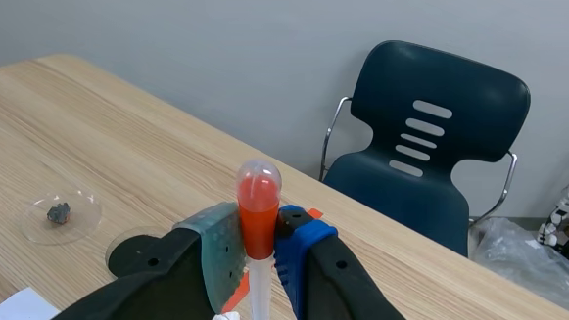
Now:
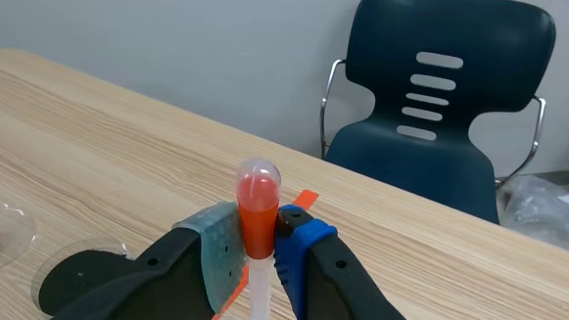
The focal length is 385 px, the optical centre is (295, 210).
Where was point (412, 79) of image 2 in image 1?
[407, 122]
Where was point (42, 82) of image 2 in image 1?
[98, 90]
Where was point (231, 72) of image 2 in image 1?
[249, 94]
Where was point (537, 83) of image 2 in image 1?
[511, 141]
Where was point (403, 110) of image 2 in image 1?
[397, 147]
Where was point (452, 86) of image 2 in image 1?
[441, 133]
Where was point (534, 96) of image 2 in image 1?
[508, 151]
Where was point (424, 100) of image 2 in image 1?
[416, 141]
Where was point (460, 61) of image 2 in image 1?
[450, 112]
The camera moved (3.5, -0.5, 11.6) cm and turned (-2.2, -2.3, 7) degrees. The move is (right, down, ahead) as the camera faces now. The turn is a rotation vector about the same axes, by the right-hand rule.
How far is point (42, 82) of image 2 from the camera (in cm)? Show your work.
In image 1: (98, 90)
Lens distortion: small
Corrected for the turn = (98, 90) rotated by (2.2, 2.3, -7) degrees = (101, 100)
Shift in x = 101 - 42 = 59 px
Pixels from centre = 101 - 295 = -194 px
Depth = (focal length * move right - pixels from centre * move ahead) / shift = (385 * 3.5 - (-194) * 11.6) / 59 = (1347.5 - (-2250.4)) / 59 = 3597.9 / 59 = 61.0 cm
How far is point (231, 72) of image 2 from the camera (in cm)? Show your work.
In image 1: (249, 94)
Lens distortion: small
Corrected for the turn = (249, 94) rotated by (2.2, 2.3, -7) degrees = (249, 84)
Shift in x = 249 - 231 = 18 px
Pixels from centre = 249 - 295 = -46 px
Depth = (focal length * move right - pixels from centre * move ahead) / shift = (385 * 3.5 - (-46) * 11.6) / 18 = (1347.5 - (-533.6)) / 18 = 1881.1 / 18 = 104.5 cm
